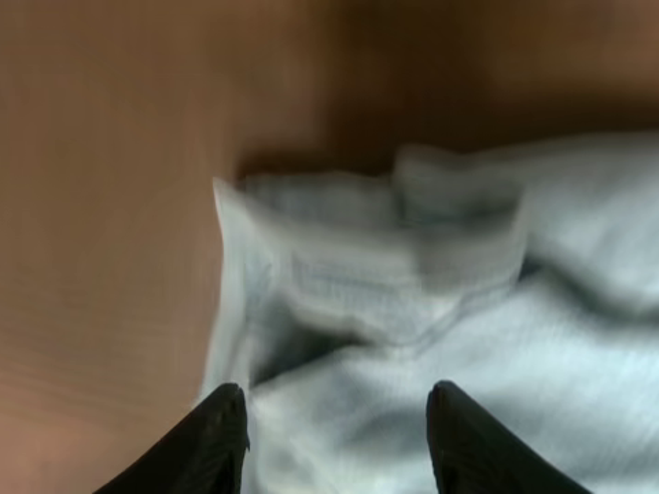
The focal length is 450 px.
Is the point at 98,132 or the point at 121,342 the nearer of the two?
the point at 98,132

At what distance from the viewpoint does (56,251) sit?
0.181 metres

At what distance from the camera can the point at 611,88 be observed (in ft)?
0.474

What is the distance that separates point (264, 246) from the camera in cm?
16.9

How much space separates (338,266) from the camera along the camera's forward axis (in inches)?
6.60

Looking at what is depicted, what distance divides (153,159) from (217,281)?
52 mm

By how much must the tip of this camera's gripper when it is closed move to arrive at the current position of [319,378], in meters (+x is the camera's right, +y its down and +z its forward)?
(-0.005, 0.020, 0.089)

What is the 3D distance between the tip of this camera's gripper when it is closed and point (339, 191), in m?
0.087

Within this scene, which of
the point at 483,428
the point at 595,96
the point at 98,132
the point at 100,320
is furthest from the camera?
the point at 100,320

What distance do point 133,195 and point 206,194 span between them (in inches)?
1.14

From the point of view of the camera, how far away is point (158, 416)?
197 mm

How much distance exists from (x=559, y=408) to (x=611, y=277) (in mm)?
57

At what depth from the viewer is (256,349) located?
183 mm

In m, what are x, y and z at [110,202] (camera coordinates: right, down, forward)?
(-0.084, -0.017, 0.173)

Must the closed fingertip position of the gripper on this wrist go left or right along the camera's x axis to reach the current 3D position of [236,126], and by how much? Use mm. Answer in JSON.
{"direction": "left", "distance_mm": 34}

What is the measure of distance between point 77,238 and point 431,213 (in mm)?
138

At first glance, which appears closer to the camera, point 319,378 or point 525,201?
point 525,201

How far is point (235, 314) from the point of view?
180 mm

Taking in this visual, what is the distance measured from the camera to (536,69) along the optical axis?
0.477ft

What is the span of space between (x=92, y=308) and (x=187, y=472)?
5.81 inches

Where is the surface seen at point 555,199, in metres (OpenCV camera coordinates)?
(0.080, -0.017, 0.156)

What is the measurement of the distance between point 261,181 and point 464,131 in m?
0.074

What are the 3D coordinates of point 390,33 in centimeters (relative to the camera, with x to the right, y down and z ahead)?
(2.0, -7.1, 14.7)

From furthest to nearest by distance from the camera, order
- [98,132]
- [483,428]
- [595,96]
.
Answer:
[98,132]
[595,96]
[483,428]

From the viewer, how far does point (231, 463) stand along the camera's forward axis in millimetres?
85

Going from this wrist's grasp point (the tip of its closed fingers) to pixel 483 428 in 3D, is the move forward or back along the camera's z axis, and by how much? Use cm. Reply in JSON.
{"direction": "back", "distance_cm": 2.6}

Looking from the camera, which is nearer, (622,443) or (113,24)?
(113,24)
